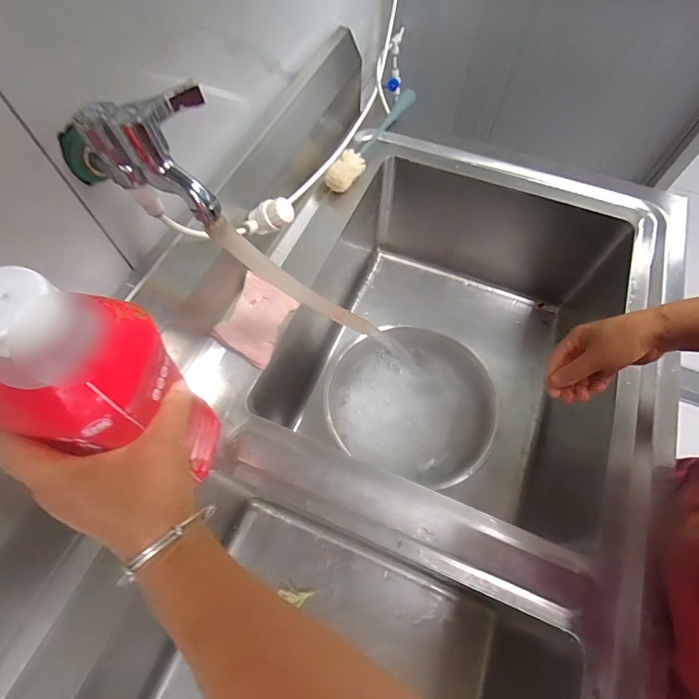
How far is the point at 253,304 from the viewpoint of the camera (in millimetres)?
521

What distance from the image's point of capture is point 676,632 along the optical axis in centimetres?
36.3

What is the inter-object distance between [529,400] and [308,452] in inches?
19.34

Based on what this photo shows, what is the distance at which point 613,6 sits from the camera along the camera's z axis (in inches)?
28.07

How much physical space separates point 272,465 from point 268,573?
27.0 centimetres

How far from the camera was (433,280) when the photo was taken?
867 millimetres

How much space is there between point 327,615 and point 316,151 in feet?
2.480

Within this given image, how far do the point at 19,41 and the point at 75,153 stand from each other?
0.439ft

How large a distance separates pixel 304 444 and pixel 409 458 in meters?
0.254

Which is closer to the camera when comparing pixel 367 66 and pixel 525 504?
pixel 525 504

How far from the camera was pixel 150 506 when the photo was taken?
0.239 m

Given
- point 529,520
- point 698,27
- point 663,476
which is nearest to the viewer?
point 663,476

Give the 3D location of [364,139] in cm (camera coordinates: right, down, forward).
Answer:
(2.7, -37.9, 71.7)

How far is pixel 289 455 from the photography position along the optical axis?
0.444m

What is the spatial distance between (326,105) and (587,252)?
0.531 meters

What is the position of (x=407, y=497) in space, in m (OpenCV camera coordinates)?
(0.062, 0.159, 0.426)

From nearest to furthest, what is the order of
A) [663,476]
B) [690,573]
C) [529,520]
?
[690,573] < [663,476] < [529,520]

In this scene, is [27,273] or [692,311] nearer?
[27,273]

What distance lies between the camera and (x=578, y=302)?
779mm

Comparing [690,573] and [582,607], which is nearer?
[690,573]

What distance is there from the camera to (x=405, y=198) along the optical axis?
30.14 inches

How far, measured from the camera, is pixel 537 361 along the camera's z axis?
2.600ft

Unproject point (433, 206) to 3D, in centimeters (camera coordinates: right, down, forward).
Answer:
(16.2, -27.6, 76.5)
